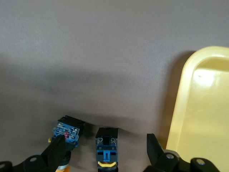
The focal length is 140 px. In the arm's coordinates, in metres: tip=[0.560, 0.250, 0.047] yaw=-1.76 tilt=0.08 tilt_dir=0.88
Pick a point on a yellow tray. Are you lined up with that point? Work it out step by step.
Yellow tray: at (204, 107)
Spot straight below the gripper: (110, 123)
Offset right in the picture ≈ 0.138 m
Offset up in the picture ≈ 0.024 m
Picture right, in the arm's axes = (cos(yaw), sin(yaw)) = (cos(-1.76), sin(-1.76)) = (-0.188, -0.982)
Picture up, in the arm's axes = (-sin(yaw), cos(yaw)) = (0.982, -0.188)
Move = offset right × picture right + offset up × picture up = 0.138 × (-0.188, -0.982) + 0.024 × (0.982, -0.188) = (-0.002, -0.140) m
Target = tip + move = (0.560, 0.250) + (-0.002, -0.140) = (0.558, 0.110) m
Distance to move = √((-0.002)² + (-0.140)²) = 0.140 m
Lined up (within 0.02 m)? 0.140 ≥ 0.02, so no
